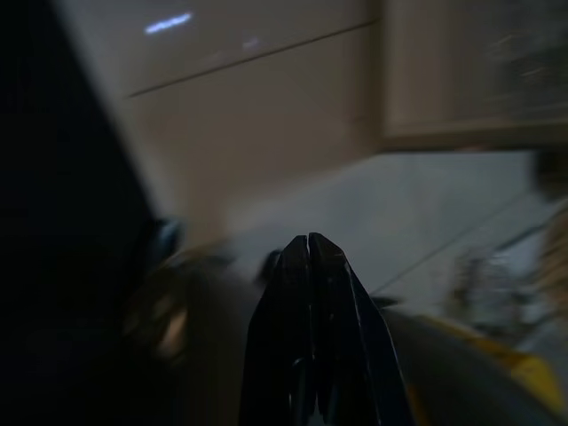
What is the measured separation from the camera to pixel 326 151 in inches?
30.97

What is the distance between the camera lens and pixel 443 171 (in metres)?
0.903

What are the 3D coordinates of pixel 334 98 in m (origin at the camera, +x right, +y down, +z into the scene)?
(0.103, -0.245, 0.785)

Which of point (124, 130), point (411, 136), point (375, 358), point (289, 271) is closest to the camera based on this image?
point (375, 358)

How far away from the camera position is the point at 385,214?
0.841 meters

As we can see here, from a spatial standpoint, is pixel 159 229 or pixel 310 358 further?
pixel 159 229

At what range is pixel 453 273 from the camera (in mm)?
945

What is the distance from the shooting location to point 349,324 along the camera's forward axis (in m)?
0.070

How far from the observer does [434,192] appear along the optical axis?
0.895 metres

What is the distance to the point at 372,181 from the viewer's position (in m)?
0.825

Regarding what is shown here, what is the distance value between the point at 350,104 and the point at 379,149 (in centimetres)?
12.3

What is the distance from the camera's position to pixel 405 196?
2.812 ft

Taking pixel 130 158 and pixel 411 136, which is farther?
pixel 411 136

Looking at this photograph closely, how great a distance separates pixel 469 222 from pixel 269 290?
3.300ft

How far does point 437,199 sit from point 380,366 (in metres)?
0.915

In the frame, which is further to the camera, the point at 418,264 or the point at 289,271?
the point at 418,264

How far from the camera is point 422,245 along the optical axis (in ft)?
2.922

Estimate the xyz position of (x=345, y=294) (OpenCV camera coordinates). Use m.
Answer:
(0.012, 0.018, 0.076)

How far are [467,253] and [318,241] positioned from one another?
99.7 cm

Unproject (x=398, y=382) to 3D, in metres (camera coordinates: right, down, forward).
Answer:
(0.019, 0.030, 0.062)

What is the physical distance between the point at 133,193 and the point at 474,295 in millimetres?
868

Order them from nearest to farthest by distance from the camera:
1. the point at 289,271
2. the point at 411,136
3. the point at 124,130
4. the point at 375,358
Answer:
1. the point at 375,358
2. the point at 289,271
3. the point at 124,130
4. the point at 411,136

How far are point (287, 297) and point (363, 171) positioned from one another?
0.765 metres
